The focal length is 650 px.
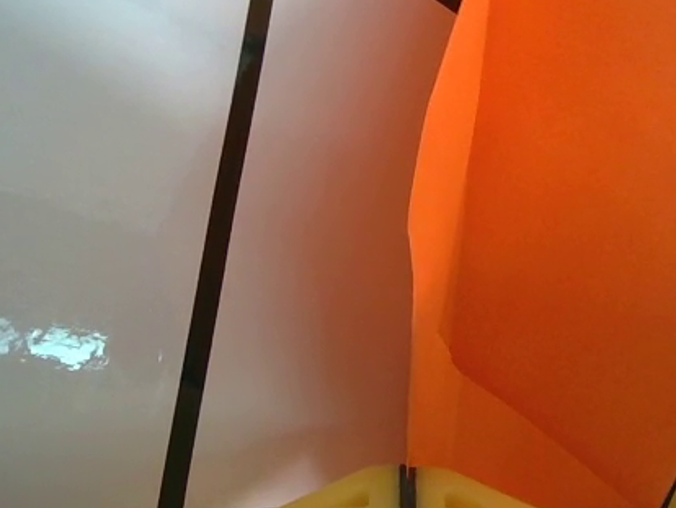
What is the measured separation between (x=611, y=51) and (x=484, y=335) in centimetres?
5.8

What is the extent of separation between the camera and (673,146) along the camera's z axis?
10.7cm

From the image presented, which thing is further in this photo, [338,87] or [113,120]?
[338,87]

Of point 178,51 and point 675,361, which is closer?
point 178,51

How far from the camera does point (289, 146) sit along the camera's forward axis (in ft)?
0.344

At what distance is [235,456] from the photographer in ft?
0.323

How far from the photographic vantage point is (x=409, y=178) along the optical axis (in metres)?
0.122

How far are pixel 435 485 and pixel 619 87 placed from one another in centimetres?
7.5

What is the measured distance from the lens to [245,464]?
0.100 m

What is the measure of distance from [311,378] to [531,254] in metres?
0.048

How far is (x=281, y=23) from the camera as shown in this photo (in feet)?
0.341

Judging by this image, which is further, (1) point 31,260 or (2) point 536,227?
(2) point 536,227

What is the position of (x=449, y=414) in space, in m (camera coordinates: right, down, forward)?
(0.023, 0.032, 0.129)

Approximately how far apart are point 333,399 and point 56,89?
63 mm

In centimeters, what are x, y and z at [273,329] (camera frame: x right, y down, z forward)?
(-1.0, 1.2, 10.3)

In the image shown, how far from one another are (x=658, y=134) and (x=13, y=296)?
101mm

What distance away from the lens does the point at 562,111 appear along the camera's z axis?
114 millimetres

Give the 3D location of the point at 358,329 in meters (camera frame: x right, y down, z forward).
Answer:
(0.004, 0.013, 0.114)

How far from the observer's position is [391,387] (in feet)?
0.392

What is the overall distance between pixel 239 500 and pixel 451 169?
0.223 feet

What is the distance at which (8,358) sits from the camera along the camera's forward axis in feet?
0.261
